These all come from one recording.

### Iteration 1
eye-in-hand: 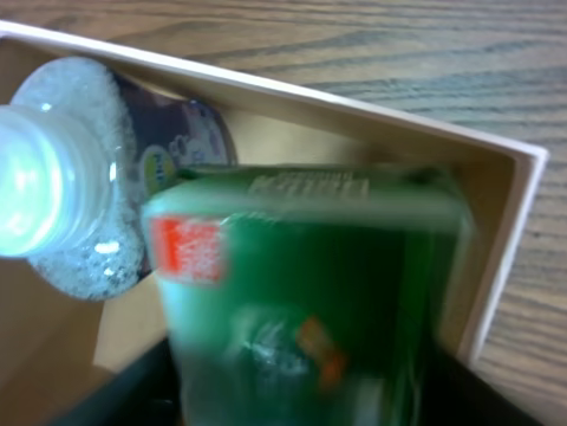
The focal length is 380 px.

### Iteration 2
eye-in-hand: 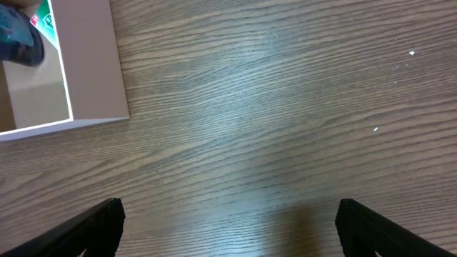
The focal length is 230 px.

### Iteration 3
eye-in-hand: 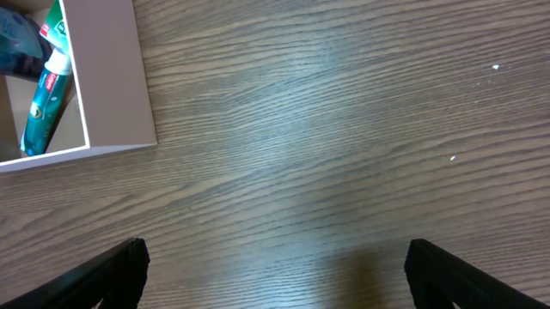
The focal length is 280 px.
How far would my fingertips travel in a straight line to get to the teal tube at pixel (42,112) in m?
approximately 0.345 metres
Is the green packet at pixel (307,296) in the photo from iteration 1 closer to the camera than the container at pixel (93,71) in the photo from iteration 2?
yes
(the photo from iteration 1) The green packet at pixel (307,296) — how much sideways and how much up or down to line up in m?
0.003 metres right and 0.034 metres up
